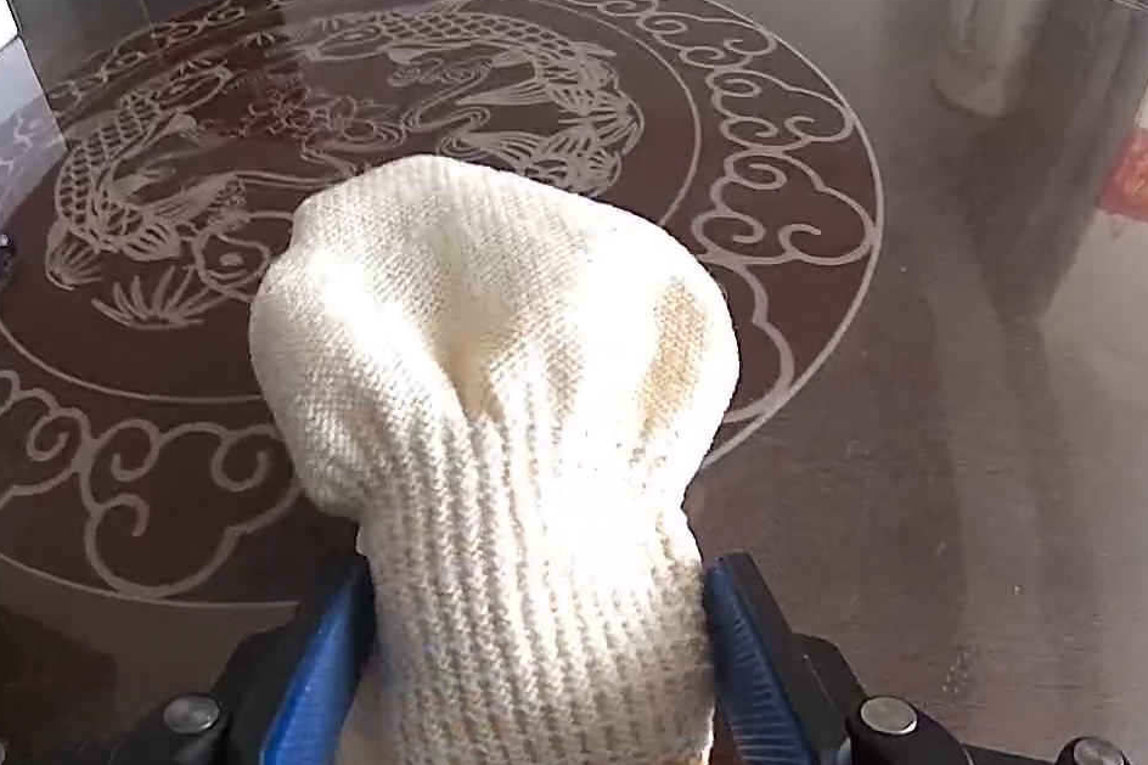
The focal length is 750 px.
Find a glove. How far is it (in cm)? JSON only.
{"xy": [507, 468], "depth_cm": 11.1}
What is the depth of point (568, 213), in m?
0.136
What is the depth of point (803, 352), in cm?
16.7
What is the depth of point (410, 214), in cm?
13.6
